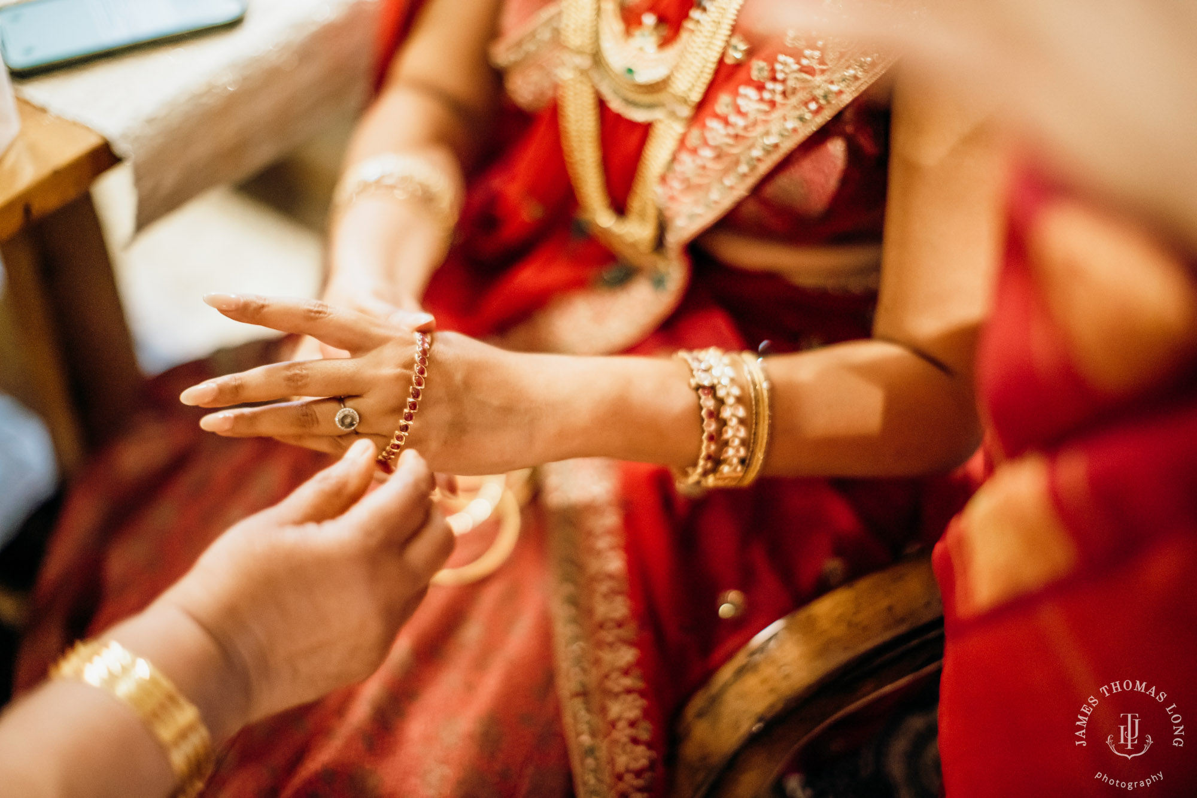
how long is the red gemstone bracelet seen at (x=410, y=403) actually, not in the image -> 72 millimetres
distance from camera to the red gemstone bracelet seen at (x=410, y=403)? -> 454 millimetres
